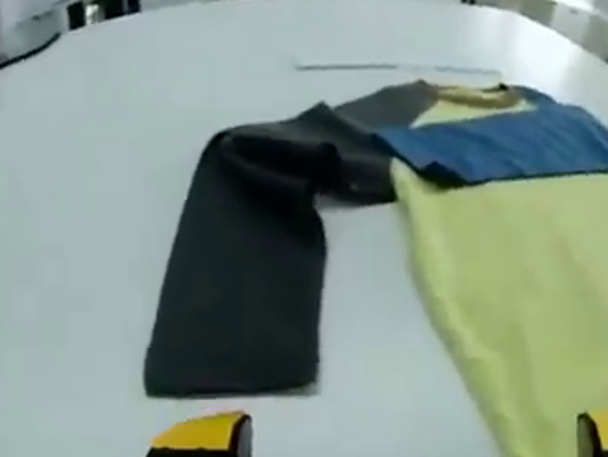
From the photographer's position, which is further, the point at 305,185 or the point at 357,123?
the point at 357,123

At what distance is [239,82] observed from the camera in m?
0.432

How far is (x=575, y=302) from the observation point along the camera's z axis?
191mm

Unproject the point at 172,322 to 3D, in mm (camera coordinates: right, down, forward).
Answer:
(-72, 48, 199)

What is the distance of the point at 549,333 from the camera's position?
17.7 centimetres

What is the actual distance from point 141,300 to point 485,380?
0.620ft

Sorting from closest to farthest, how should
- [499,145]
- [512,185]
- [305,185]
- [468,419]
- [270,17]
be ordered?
[468,419] → [305,185] → [512,185] → [499,145] → [270,17]

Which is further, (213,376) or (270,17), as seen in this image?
(270,17)

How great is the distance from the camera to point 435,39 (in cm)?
59.8

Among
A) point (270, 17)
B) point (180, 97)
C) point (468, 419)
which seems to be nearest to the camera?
point (468, 419)

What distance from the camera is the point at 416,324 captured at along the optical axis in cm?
19.1

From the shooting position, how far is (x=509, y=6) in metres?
2.640

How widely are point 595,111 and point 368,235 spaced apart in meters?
0.436

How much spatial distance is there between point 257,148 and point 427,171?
126 millimetres

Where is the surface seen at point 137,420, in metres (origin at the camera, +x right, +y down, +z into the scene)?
(-0.085, 0.086, 0.158)

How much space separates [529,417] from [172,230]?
0.234 metres

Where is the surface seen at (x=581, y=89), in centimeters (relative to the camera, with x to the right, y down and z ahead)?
(42.3, -23.5, 48.2)

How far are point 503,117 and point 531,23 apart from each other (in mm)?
822

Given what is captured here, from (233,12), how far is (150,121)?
1.690ft

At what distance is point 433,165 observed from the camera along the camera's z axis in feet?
0.900

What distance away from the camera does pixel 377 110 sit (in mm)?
365

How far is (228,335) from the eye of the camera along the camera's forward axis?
0.192 metres

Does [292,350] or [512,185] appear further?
[512,185]
